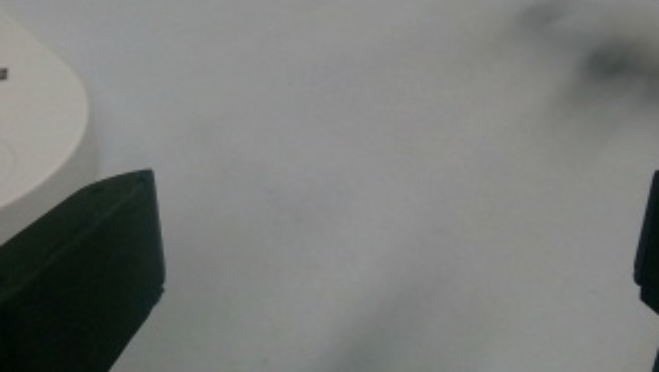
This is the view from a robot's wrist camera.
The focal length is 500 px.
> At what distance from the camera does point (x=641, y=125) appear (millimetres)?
324 millimetres
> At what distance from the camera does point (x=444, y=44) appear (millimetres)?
332 millimetres
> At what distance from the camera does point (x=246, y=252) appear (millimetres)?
198 millimetres
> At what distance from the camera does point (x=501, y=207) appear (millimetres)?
245 millimetres
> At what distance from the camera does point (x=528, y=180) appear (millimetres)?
263 millimetres
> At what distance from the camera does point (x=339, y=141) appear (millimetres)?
248 millimetres
